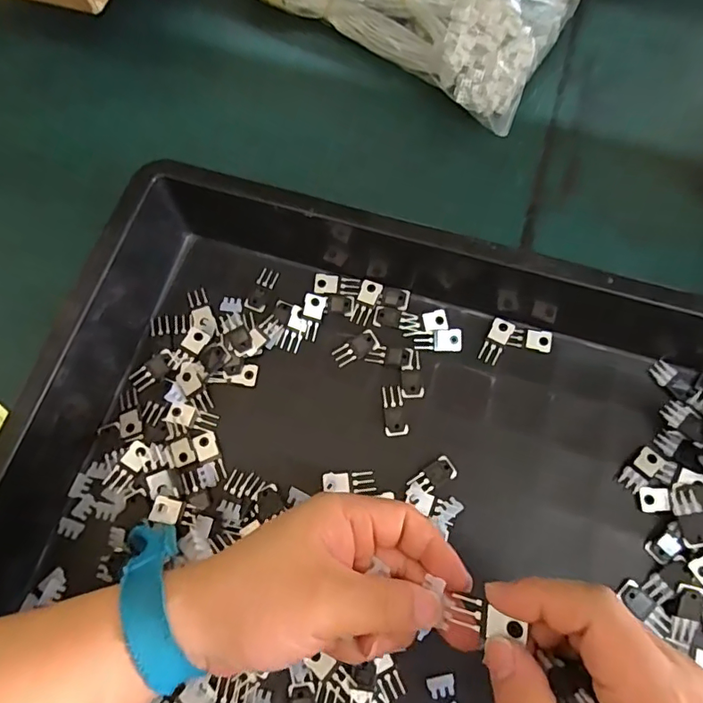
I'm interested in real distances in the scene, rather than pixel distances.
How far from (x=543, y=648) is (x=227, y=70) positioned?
0.51 metres

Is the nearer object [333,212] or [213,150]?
[333,212]

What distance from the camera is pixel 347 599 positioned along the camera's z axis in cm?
22.2

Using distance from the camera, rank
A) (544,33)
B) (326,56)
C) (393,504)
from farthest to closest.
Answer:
1. (326,56)
2. (544,33)
3. (393,504)

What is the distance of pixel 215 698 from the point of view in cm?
30.2

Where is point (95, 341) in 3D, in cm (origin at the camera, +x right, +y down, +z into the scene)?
(-18.2, -0.7, 36.1)

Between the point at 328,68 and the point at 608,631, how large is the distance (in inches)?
19.44

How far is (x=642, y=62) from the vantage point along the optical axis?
0.47 m

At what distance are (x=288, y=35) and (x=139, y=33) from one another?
139 mm

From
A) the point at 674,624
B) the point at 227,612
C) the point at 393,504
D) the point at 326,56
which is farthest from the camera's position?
the point at 326,56

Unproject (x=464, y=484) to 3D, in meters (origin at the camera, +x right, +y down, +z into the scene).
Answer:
(0.076, 0.090, 0.342)

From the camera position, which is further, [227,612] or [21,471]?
[21,471]

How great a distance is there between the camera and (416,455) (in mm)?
348

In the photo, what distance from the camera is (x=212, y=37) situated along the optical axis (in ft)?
1.59

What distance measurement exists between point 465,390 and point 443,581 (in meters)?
0.15

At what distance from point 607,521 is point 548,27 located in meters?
0.41

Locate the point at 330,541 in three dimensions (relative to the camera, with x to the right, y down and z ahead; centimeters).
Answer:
(-1.0, 9.0, 24.0)

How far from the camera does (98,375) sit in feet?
1.19

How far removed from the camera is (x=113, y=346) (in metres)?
0.37

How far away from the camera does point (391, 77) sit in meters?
0.48

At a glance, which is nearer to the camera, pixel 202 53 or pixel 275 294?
pixel 275 294

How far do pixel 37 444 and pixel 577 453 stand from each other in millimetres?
364

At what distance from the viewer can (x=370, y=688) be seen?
29.8 centimetres
